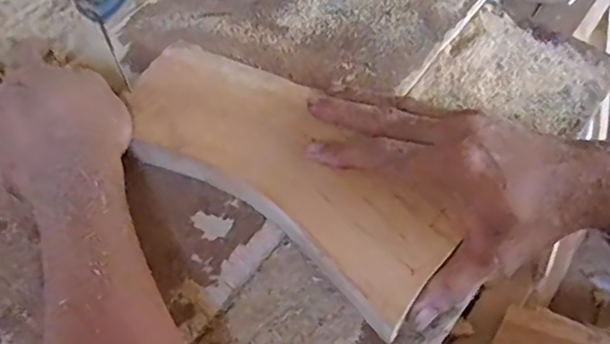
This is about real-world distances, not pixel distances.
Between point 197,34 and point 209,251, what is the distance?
0.202 m

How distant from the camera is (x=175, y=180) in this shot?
399 mm

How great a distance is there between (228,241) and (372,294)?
0.105 m

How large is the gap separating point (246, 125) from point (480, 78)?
0.197 meters

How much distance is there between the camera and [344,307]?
1.173 ft

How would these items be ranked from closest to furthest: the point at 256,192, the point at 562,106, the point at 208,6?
the point at 256,192, the point at 562,106, the point at 208,6

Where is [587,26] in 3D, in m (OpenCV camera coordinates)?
(0.445, -0.229, 0.902)

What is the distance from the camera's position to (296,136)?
38.5 centimetres

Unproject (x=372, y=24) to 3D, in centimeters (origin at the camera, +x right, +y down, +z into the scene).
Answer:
(5.7, -12.5, 48.4)

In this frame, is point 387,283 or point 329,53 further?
point 329,53

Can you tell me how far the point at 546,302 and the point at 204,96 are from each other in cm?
90.1

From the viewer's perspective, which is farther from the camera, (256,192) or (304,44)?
(304,44)

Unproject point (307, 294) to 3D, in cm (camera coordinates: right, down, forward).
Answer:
(0.1, 7.7, 36.0)

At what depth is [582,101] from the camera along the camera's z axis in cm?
44.7

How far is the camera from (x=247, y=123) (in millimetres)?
397

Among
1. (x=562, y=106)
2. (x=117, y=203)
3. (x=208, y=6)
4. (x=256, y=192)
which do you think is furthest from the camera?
(x=208, y=6)

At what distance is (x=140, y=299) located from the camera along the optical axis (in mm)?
274

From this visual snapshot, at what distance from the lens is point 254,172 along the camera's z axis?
14.75 inches

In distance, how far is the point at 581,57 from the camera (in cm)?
47.1

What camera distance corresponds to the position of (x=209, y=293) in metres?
0.353

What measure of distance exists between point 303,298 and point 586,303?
1016 mm

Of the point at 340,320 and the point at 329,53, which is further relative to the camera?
the point at 329,53

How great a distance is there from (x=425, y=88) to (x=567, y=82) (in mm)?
115
